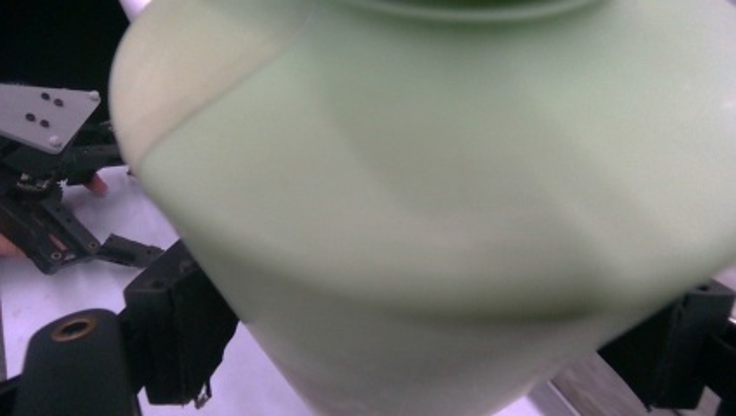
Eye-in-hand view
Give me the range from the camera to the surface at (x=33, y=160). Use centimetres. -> ~24.2 cm
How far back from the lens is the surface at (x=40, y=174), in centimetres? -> ~25.4 cm
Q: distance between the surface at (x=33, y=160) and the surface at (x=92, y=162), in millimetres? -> ~64 mm
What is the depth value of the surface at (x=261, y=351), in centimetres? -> ~26.8 cm
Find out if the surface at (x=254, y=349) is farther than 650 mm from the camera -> nope
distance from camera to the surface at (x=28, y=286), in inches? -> ~11.7 in
